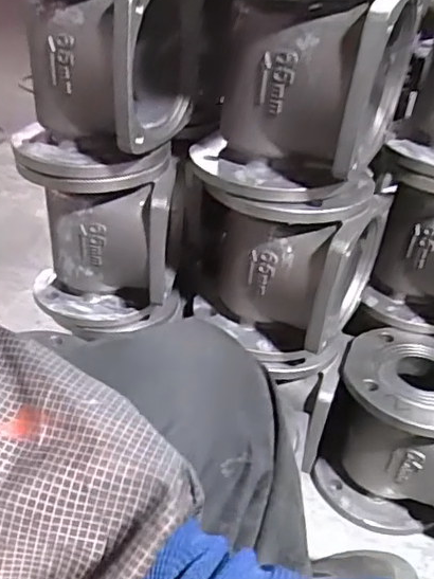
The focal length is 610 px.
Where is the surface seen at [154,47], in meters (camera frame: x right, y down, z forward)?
(-0.069, -0.253, 0.668)

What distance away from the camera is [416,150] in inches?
28.20

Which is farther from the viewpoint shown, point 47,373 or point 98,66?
point 98,66

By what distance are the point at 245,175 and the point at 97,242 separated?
0.187 m

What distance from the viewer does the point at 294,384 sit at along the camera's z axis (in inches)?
28.96

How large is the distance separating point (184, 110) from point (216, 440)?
45.7 cm

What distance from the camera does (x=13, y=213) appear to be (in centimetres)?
145.5

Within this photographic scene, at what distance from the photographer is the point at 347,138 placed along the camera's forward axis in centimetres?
57.9

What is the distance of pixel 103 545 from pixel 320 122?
1.503 feet

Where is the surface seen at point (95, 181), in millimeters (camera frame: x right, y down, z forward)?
(-128, -112, 641)

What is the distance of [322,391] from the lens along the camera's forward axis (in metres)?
0.723

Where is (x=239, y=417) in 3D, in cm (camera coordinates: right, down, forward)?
(1.1, 6.5, 30.3)

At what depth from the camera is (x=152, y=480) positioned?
8.56 inches

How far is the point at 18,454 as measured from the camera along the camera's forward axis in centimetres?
23.0

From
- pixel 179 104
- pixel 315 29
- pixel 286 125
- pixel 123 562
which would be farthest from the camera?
pixel 179 104

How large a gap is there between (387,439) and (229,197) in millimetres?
335

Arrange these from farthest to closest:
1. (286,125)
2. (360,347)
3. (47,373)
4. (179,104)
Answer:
(360,347)
(179,104)
(286,125)
(47,373)

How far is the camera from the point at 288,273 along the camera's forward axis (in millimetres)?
683

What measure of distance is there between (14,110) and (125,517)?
1895mm

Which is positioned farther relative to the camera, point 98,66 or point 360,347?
point 360,347

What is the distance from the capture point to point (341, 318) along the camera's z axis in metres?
0.733

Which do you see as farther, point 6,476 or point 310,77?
point 310,77

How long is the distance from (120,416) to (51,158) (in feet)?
1.533
